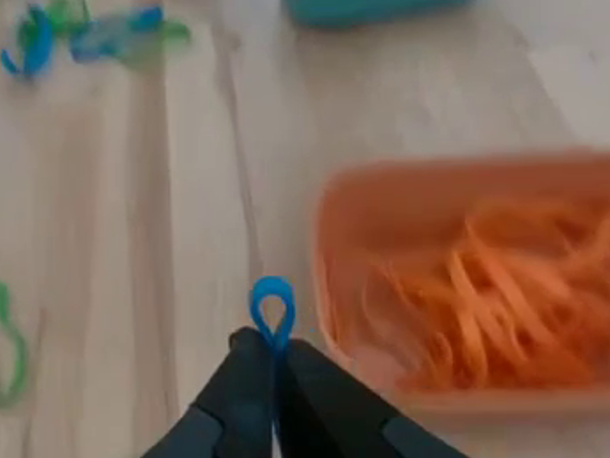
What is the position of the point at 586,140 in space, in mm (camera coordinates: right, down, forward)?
(156, -49, 349)

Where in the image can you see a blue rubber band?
(267, 312)

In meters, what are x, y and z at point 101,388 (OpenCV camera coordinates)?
(-0.097, 0.076, 0.260)

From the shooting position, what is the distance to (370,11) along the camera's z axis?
41.7 centimetres

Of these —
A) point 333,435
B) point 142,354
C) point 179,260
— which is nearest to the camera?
point 333,435

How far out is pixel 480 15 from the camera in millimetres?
424

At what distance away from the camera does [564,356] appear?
0.24 metres

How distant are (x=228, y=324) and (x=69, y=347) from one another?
81 millimetres

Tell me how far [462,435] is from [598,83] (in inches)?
9.56

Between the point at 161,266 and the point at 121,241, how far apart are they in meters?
0.03

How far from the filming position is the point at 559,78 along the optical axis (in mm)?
381

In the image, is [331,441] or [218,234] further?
[218,234]

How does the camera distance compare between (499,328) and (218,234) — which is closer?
(499,328)

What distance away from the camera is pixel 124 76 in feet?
1.31

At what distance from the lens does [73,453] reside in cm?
24.1

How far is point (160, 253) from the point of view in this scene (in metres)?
0.31

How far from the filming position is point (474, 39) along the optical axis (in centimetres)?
40.8

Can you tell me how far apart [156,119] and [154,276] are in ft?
0.41
